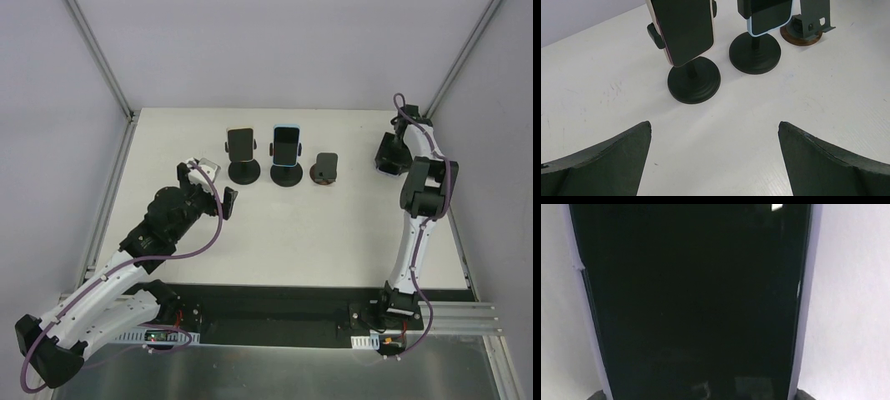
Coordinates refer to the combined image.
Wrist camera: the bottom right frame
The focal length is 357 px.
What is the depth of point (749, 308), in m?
0.112
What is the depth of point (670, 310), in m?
0.112
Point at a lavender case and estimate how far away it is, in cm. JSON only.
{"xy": [696, 276], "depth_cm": 10.6}
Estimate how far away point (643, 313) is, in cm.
11.3
